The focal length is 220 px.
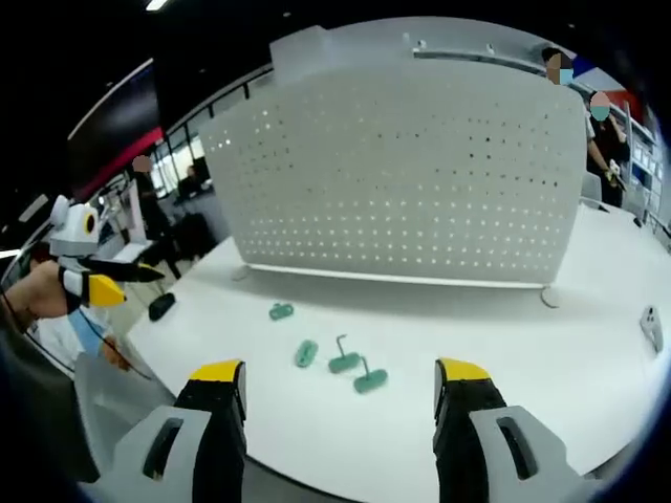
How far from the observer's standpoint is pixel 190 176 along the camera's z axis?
2.323 meters

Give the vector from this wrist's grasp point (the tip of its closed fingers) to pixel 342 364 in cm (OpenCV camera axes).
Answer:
(-0.7, 8.7, 15.1)

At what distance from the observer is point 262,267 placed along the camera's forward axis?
1.723 feet

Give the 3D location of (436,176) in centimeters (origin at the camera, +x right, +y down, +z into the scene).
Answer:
(13.8, -11.8, 28.0)

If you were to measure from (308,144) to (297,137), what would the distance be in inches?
0.90

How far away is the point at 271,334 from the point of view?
34.6cm

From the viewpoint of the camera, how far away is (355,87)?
23.9 centimetres

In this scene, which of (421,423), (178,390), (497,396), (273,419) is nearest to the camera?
(497,396)

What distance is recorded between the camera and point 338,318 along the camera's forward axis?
1.178ft

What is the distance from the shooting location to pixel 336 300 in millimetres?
396

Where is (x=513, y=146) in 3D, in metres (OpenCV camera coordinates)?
(0.241, -0.157, 0.207)

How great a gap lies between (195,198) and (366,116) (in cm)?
277.1

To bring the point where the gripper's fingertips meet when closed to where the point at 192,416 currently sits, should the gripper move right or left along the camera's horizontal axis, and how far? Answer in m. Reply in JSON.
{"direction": "left", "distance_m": 0.064}

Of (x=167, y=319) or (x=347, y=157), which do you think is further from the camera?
(x=167, y=319)

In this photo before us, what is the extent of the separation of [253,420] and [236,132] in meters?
0.468

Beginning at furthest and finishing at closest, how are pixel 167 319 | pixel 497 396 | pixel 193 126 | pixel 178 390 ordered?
pixel 193 126
pixel 167 319
pixel 178 390
pixel 497 396

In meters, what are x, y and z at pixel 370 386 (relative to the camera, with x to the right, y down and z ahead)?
(0.039, 0.160, 0.246)

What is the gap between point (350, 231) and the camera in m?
0.383

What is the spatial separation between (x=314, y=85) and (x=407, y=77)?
0.135m

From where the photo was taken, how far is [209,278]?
536mm

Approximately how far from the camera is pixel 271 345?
32.7 cm

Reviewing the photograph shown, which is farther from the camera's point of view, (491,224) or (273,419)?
(491,224)

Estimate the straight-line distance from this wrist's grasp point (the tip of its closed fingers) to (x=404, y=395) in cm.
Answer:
16.5

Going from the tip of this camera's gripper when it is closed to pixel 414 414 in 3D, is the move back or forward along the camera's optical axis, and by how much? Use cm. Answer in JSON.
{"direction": "forward", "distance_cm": 7.5}

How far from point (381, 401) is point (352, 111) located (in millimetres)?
385

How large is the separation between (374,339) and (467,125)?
33.2 centimetres

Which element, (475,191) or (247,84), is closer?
(475,191)
